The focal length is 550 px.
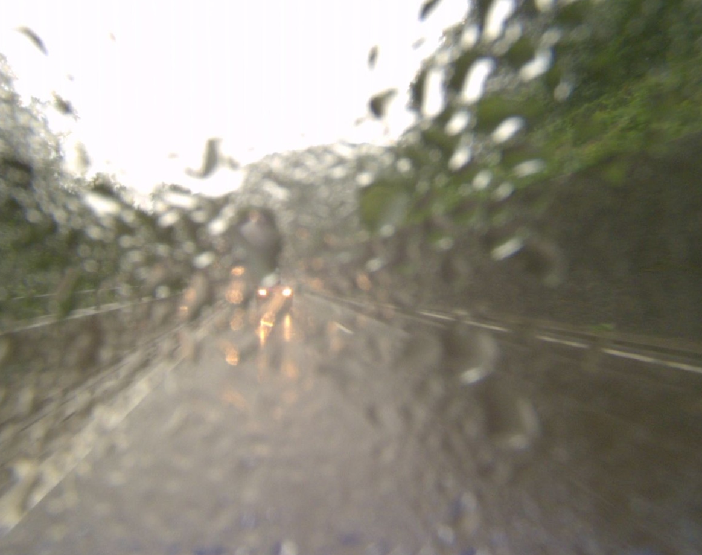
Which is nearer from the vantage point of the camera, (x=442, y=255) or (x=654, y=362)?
(x=654, y=362)

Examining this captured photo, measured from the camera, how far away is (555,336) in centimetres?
1407

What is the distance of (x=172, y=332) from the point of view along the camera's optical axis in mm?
14514

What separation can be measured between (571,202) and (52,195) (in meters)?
32.1

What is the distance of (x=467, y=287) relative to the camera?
2288 cm

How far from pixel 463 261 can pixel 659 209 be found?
1112 centimetres

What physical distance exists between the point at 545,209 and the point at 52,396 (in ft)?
52.4

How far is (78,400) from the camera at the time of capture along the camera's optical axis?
6827 mm

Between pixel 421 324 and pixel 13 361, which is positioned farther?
pixel 421 324

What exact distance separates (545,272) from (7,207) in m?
32.3

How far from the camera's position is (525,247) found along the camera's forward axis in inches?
751

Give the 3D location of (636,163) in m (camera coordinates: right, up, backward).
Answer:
(6.81, 2.79, -14.81)

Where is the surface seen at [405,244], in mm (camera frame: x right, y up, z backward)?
(3050, 2048, -35387)

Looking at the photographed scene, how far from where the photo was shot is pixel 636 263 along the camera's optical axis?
13415mm

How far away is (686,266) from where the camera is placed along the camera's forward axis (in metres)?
11.9

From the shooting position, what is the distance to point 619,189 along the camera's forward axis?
49.5ft

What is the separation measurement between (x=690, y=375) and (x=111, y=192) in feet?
213

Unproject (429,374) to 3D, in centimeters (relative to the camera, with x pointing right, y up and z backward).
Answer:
(117, -157, -914)

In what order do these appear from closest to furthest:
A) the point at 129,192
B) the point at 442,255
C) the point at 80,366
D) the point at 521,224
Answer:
the point at 80,366 < the point at 521,224 < the point at 442,255 < the point at 129,192

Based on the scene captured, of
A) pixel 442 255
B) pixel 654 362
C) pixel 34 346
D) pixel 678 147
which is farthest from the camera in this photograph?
pixel 442 255

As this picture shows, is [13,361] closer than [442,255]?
Yes

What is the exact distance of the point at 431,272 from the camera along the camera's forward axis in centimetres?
2820

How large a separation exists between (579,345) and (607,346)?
67 centimetres
